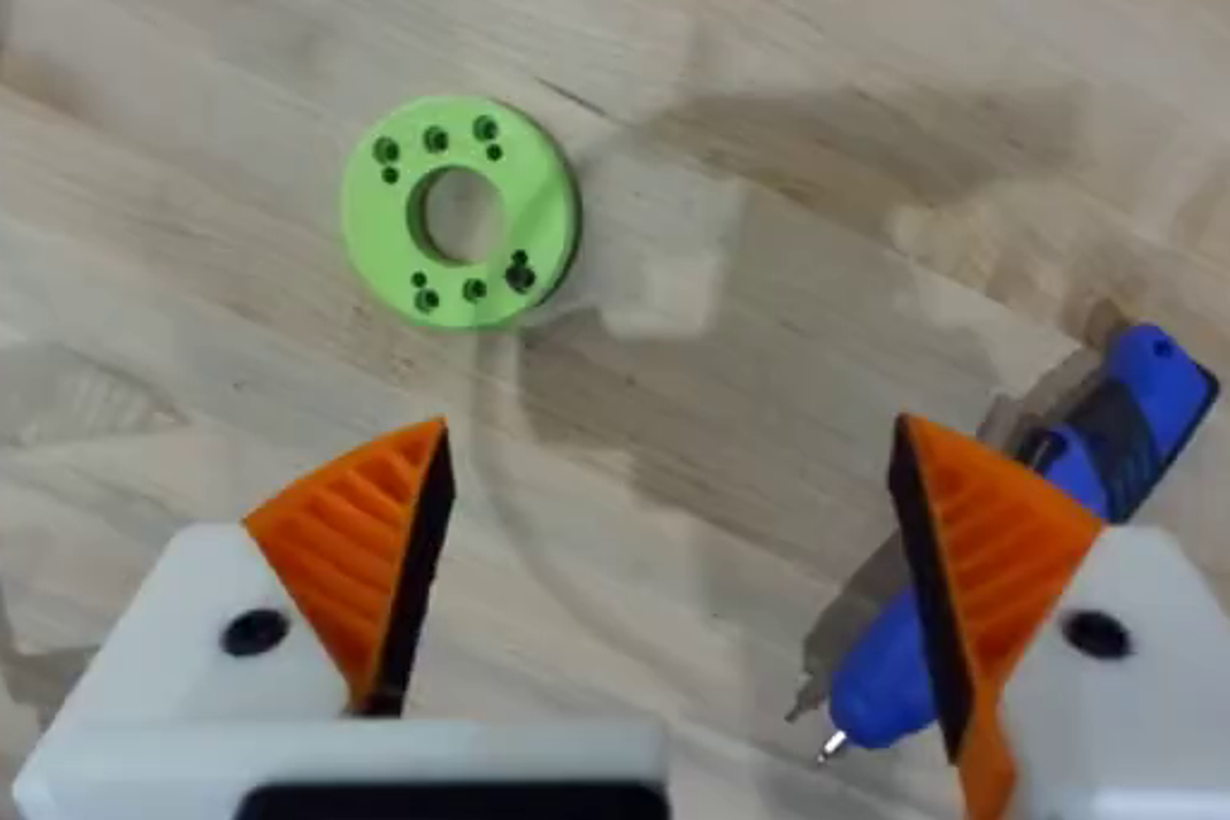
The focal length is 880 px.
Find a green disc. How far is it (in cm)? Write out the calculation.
Location: (439, 135)
Edges: (344, 212), (576, 212)
Span in pixels = 576 - 344 = 232 px
Physical span ~ 8.8 cm
Depth = focal length * physical span / span in pixels = 880 * 8.8 / 232 = 33.4 cm
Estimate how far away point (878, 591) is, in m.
0.39
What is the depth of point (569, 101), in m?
0.34
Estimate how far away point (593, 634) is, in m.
0.39
